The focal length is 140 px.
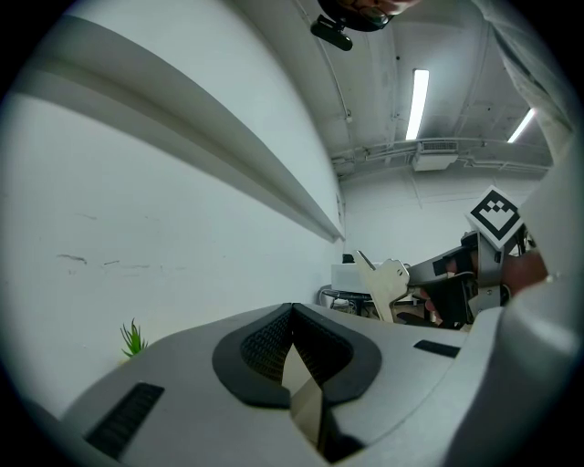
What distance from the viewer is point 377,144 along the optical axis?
7.164 feet

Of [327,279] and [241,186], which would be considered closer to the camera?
[241,186]

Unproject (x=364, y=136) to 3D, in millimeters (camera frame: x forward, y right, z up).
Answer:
(2262, 1479, 2003)

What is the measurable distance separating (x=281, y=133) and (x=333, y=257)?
2138 mm

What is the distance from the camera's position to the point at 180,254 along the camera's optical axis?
349mm

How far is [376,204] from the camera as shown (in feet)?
9.71

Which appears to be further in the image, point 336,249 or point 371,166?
point 371,166

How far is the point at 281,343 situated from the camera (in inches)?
3.37

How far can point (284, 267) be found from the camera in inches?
34.73

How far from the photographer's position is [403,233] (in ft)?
8.25

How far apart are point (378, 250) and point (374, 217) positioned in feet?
2.53

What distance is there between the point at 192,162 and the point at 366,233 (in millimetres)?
3295

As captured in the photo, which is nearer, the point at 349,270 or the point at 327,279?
the point at 349,270

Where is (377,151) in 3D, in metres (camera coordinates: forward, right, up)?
(2.525, 1.915, 1.858)

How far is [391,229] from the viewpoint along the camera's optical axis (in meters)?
2.67

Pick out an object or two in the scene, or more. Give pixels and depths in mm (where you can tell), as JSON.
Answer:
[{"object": "white wall", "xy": [164, 238], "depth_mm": 311}, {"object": "small green plant", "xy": [134, 338]}]

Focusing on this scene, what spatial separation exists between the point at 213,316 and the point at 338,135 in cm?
298.6

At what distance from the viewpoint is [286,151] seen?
0.71m
